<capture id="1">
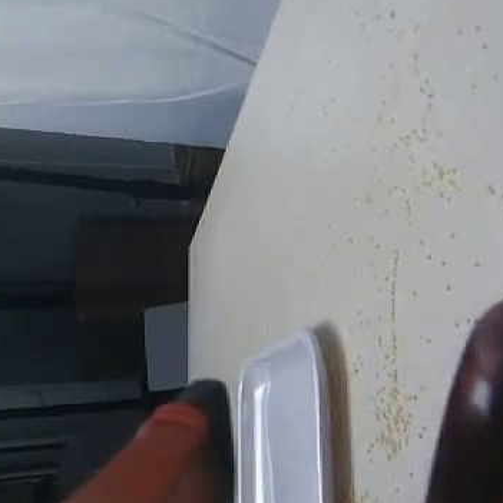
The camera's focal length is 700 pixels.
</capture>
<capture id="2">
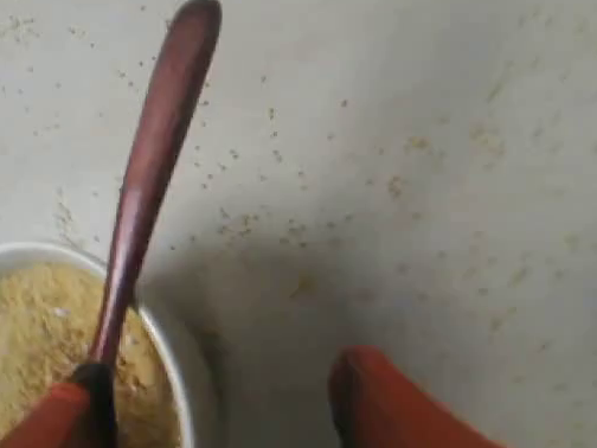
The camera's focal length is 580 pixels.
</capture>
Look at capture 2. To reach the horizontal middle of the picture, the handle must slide right.
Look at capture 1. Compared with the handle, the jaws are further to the left in the image.
